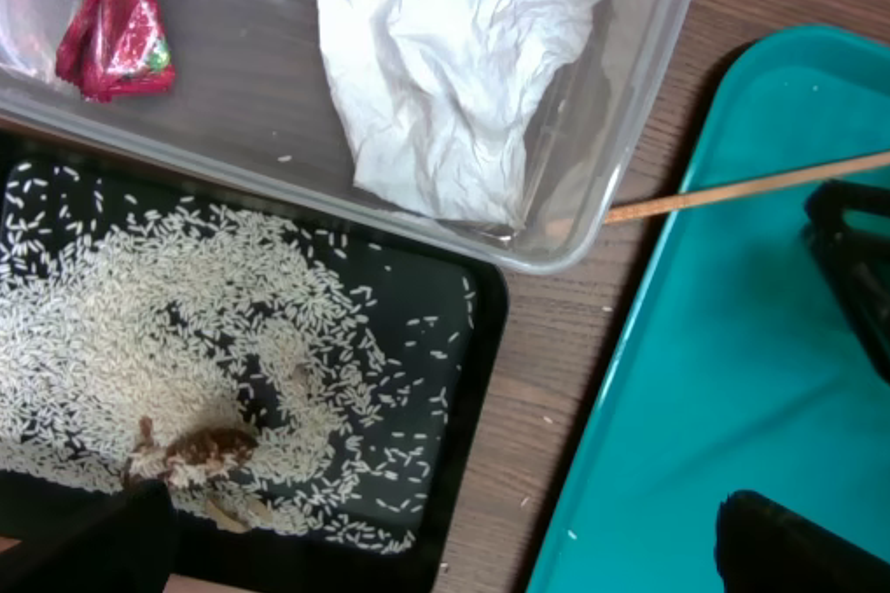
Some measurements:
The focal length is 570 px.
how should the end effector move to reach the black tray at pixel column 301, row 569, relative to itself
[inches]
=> left: 3.2, down: 7.7, forward: 5.9
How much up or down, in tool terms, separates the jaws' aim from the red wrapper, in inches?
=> up: 2.5
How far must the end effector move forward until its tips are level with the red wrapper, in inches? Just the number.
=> 8.4
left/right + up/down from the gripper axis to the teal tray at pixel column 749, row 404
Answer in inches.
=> right: 6.5, down: 4.4
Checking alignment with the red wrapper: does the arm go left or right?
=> left
